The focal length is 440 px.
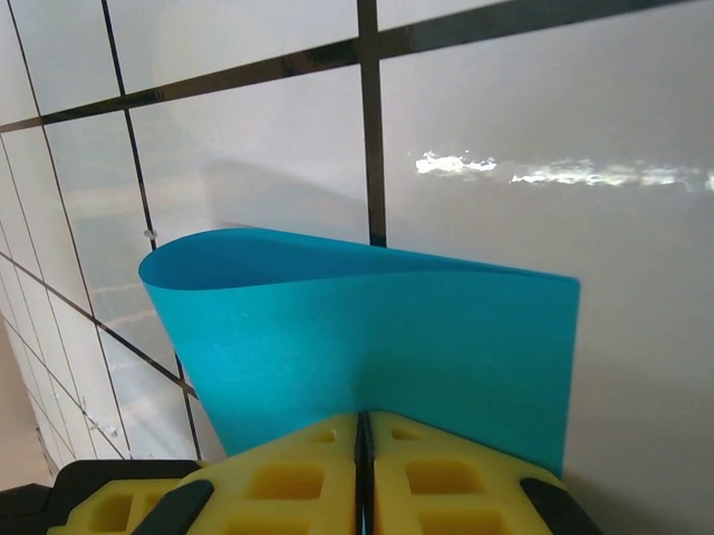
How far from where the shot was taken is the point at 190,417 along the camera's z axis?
0.17m

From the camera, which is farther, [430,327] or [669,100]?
[430,327]

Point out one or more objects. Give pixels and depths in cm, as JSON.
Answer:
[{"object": "sheet", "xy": [368, 334], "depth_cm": 8.1}]

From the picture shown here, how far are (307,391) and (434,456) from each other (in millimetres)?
34

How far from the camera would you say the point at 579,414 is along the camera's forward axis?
6.2 centimetres

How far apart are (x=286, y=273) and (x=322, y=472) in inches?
1.59

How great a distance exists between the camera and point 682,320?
5.0 centimetres

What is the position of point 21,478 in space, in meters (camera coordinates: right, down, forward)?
(-0.484, 0.298, 0.631)

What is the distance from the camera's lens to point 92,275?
0.691 feet

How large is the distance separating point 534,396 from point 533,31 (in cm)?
5.0

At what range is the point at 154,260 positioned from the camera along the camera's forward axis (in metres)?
0.11

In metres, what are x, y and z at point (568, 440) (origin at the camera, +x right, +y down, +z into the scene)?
(0.031, 0.025, 0.064)

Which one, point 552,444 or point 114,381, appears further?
point 114,381

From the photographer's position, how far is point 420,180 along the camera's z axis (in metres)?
0.07

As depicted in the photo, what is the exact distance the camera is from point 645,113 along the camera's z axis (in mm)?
47

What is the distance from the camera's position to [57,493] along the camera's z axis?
0.400 feet

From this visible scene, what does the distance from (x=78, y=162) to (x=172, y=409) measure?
0.356 ft

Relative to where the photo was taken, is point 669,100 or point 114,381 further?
point 114,381
